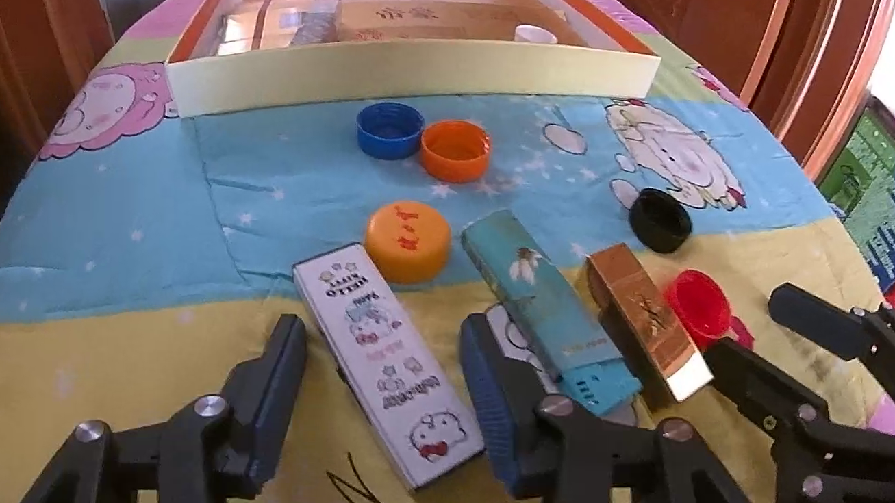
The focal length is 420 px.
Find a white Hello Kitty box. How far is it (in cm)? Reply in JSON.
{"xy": [429, 432], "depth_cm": 9.6}
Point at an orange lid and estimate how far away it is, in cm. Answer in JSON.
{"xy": [406, 243], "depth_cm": 13.6}
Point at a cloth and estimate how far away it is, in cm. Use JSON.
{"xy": [135, 271], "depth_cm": 13.4}
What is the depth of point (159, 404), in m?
0.103
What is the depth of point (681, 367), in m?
0.097
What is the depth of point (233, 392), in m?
0.083
